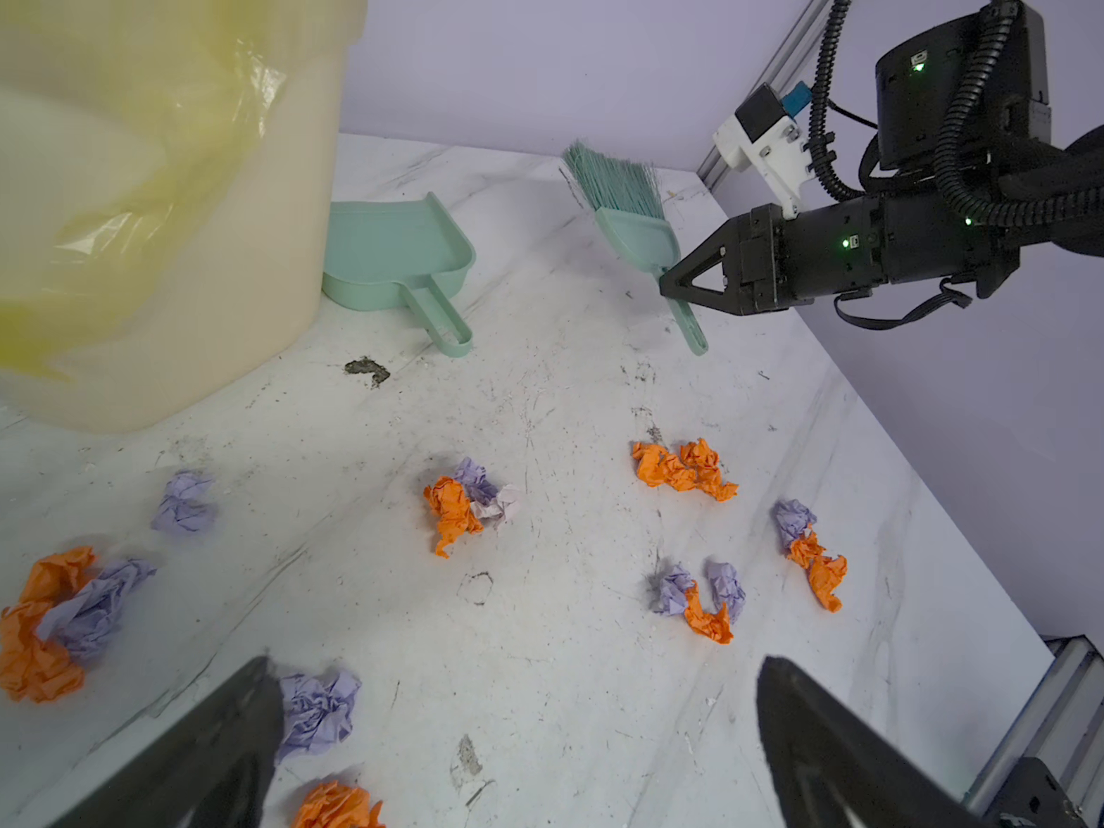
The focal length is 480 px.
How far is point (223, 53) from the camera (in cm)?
15.7
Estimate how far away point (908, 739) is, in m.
0.371
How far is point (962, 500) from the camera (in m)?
0.587
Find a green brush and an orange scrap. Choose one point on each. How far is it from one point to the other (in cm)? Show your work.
Green brush: pixel (619, 186), depth ≈ 42.2 cm
Orange scrap: pixel (337, 817), depth ≈ 21.5 cm
Gap in the image plane ≈ 39.7 cm
Depth gap = 42.2 - 21.5 = 20.7 cm
Straight-line distance = sqrt(gap in the image plane^2 + depth gap^2) = sqrt(39.7^2 + 20.7^2) = 44.8 cm
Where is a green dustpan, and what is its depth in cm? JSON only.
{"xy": [398, 251], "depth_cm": 43.1}
